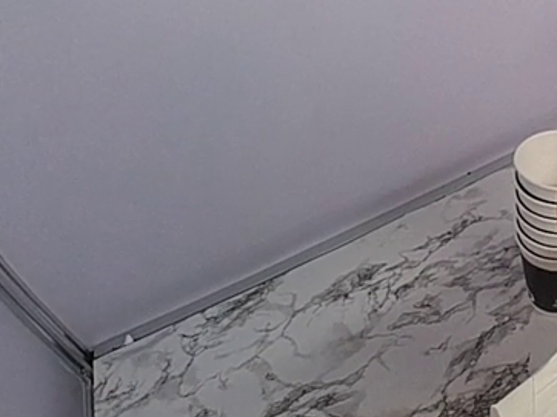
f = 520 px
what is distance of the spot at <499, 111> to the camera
Roughly 67.9 centimeters.
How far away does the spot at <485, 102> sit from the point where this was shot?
Roughly 66.7 centimeters.
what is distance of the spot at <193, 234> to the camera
Roughly 67.6 centimeters.
